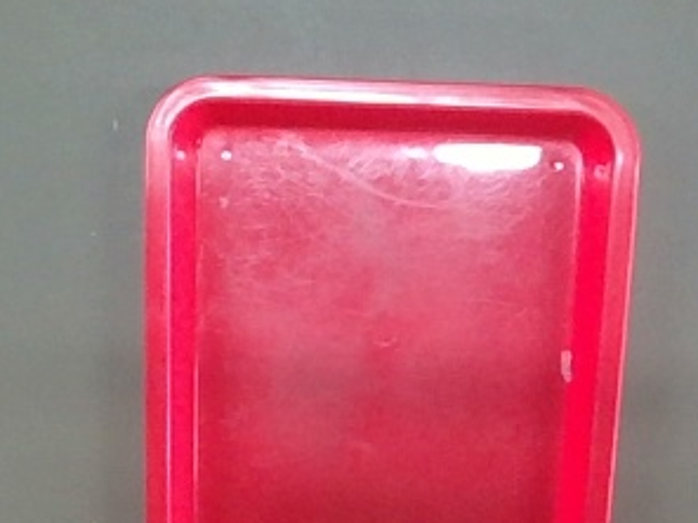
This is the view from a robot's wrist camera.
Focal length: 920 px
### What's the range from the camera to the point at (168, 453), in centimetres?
51.3 cm.

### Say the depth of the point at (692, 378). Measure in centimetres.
52.6 cm.

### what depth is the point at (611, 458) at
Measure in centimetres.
50.4 cm.

